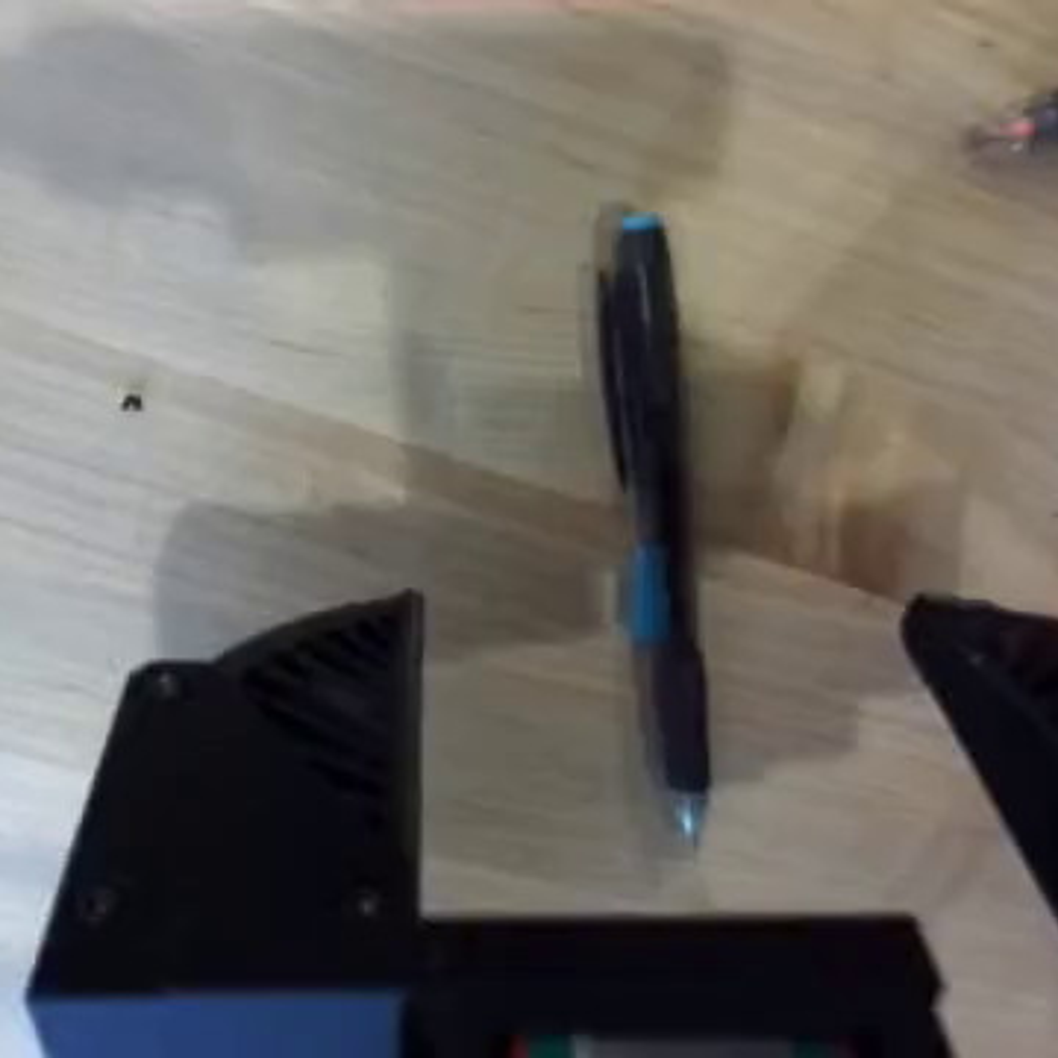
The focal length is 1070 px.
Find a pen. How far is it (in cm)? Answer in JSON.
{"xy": [642, 336], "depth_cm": 21.8}
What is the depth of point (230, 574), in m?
0.230
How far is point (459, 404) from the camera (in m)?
0.228
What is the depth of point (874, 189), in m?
0.229
